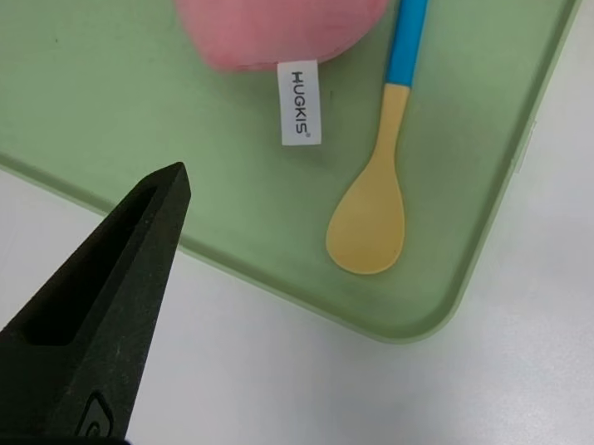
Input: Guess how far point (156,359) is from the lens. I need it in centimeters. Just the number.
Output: 32.2
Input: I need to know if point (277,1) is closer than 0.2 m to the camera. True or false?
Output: false
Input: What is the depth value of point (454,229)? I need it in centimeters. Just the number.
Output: 28.5
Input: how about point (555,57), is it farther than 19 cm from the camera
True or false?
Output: true
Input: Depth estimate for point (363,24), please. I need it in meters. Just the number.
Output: 0.256
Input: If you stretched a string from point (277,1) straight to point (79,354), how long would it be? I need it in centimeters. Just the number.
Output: 20.4
